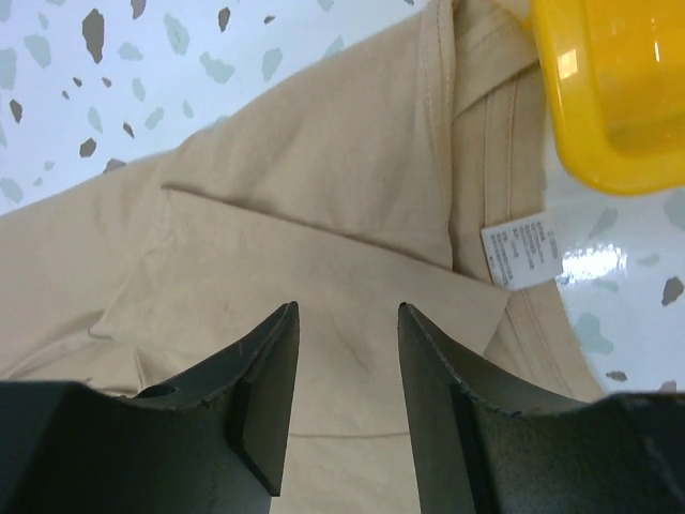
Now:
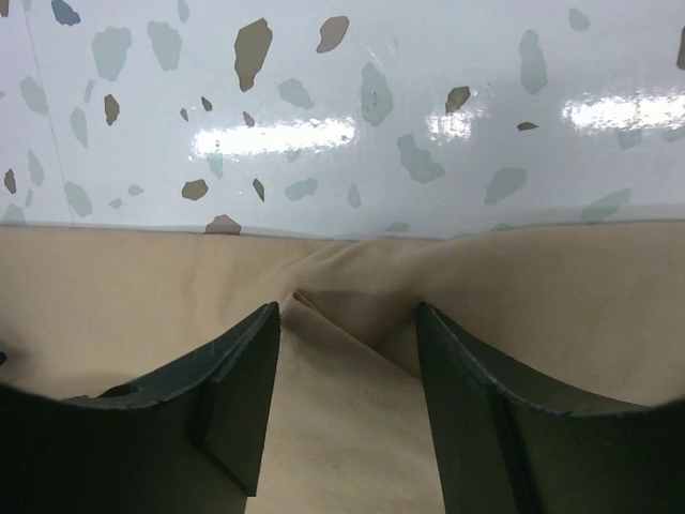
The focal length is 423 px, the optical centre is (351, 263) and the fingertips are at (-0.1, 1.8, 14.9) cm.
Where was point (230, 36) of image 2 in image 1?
[78, 29]
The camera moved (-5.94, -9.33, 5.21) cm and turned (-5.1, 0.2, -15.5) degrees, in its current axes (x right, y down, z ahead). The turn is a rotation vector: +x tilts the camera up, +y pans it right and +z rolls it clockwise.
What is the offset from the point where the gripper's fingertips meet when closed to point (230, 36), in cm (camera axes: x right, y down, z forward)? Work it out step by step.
In image 1: (78, 29)
Lens distortion: small
With the camera's turn undone = (78, 29) rotated by (5.1, -0.2, 15.5) degrees = (141, -94)
Shift in y = -94 - 36 = -130 px
Pixels from centre = -94 - 263 = -357 px
Depth = (focal length · move down - pixels from centre · move ahead) / shift = (423 · (-9.33) - (-357) · 5.21) / (-130) = (-3946.59 - (-1859.97)) / (-130) = -2086.62 / (-130) = 16.1 cm
Right of the camera = (x - centre x) · depth / focal length = (230 - 351) · 16.1 / 423 = -4.6 cm
Down from the camera = (y - centre y) · depth / focal length = (36 - 263) · 16.1 / 423 = -8.6 cm
Offset = (right, down, depth) - fingertips = (-4.6, -8.6, 16.1) - (-0.1, 1.8, 14.9) = (-4.5, -10.4, 1.2) cm
Between the fingers? no
